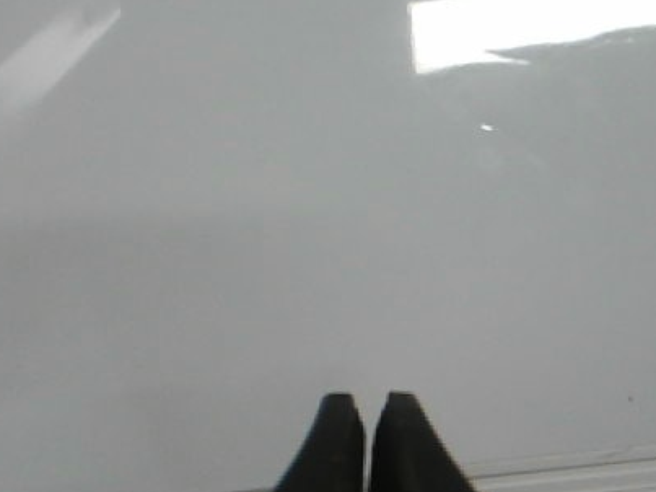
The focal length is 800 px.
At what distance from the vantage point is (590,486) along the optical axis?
6.30 inches

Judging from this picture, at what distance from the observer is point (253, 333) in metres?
0.170

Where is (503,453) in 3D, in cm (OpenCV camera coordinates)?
(3.6, 4.2, 16.3)

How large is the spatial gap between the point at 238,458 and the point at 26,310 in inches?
2.17

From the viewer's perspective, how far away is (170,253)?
6.87 inches

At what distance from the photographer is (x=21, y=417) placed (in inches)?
6.76

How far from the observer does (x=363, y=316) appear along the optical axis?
169 mm

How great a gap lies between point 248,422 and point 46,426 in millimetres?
42

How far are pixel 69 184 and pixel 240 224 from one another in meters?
0.039

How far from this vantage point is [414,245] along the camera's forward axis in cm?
17.1

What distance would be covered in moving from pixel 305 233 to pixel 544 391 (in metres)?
0.060

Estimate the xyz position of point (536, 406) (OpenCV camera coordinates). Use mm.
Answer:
(43, 33, 163)

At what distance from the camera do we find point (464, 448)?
16.4 centimetres

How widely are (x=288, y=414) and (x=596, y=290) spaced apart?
0.069 meters

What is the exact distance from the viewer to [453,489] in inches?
3.40

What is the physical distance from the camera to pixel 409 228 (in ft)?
0.561

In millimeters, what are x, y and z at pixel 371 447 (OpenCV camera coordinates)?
(6, 25, 102)

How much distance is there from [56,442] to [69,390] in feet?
0.035
